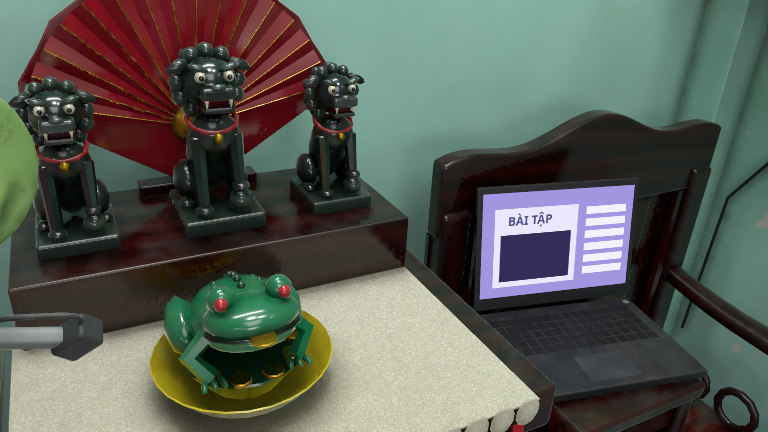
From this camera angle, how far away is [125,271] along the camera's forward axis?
651 mm

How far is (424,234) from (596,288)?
358mm

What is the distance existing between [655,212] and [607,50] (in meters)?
0.38

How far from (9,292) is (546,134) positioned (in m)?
0.88

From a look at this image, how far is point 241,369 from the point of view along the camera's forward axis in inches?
22.48

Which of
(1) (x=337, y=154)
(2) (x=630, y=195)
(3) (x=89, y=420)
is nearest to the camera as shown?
(3) (x=89, y=420)

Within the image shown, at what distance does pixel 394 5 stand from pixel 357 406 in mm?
706

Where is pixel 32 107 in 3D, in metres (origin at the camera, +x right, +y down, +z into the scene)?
(-0.352, -0.109, 0.607)

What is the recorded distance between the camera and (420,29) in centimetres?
107.8

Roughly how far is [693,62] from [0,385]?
150.9cm

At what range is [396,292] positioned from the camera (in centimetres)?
77.6

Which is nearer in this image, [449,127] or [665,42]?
[449,127]

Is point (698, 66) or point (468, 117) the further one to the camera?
point (698, 66)

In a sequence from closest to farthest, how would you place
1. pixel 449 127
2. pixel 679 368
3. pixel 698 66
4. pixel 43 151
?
1. pixel 43 151
2. pixel 679 368
3. pixel 449 127
4. pixel 698 66

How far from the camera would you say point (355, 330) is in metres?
0.70

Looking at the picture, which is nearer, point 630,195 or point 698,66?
point 630,195

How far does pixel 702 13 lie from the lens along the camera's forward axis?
54.95 inches

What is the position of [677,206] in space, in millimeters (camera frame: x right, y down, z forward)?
(657, -21, 1357)

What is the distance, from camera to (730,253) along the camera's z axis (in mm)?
1533

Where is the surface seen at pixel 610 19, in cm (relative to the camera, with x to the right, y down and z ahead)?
(47.6, -41.3, 127.4)

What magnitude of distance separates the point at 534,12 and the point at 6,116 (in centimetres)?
108.8

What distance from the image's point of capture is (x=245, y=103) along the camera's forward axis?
2.748ft

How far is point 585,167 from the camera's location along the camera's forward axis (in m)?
1.17
